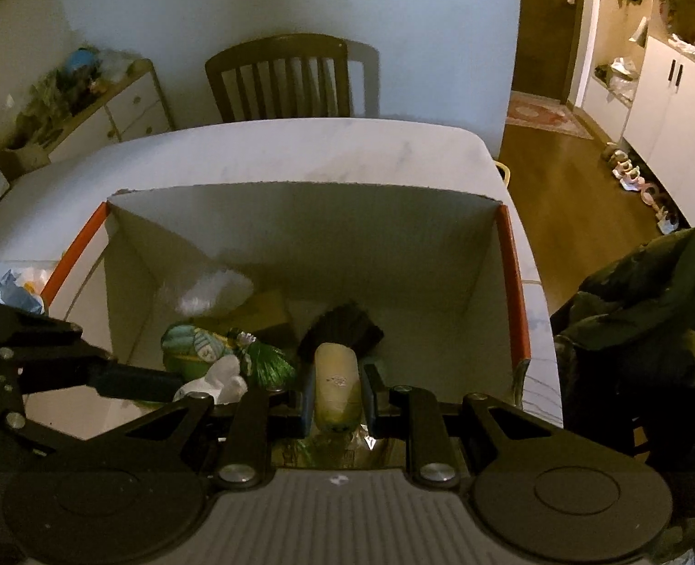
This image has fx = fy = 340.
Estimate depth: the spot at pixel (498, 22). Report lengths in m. 0.77 metres
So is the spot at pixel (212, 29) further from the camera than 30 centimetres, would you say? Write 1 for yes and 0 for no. 1
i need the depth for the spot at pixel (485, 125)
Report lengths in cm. 109 centimetres
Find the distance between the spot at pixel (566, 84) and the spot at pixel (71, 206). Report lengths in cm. 317 centimetres
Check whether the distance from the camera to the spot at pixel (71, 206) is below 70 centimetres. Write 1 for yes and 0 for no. 1
